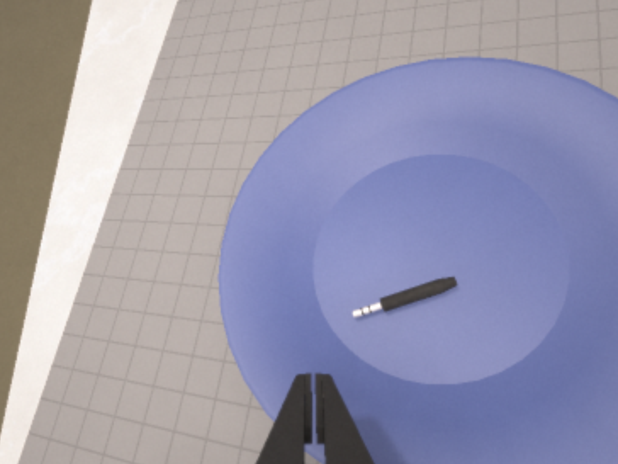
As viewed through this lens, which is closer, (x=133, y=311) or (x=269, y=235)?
(x=269, y=235)

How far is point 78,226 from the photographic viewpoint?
0.273 metres

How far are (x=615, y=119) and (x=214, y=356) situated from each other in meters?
0.210

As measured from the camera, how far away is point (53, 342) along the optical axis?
0.242m

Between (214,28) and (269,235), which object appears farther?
(214,28)

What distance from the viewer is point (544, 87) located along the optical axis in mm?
197

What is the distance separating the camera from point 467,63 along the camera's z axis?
21.0 cm

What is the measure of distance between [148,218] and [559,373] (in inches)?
8.97

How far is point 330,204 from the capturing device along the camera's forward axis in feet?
0.724

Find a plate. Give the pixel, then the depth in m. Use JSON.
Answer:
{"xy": [528, 254], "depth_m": 0.185}

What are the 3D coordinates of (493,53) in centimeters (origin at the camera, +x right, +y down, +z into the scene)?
(9.9, -9.6, 23.6)

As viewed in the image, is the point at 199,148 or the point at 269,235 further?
the point at 199,148

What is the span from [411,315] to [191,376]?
11.5 centimetres

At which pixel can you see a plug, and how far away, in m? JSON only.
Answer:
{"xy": [410, 296], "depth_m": 0.185}

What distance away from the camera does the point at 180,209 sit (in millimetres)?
253

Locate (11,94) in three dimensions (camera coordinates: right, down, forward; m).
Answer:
(-1.175, -0.536, 1.643)

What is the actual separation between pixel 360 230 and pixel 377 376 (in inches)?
2.80

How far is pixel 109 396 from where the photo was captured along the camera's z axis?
8.51 inches

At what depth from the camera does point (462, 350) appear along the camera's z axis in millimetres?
176
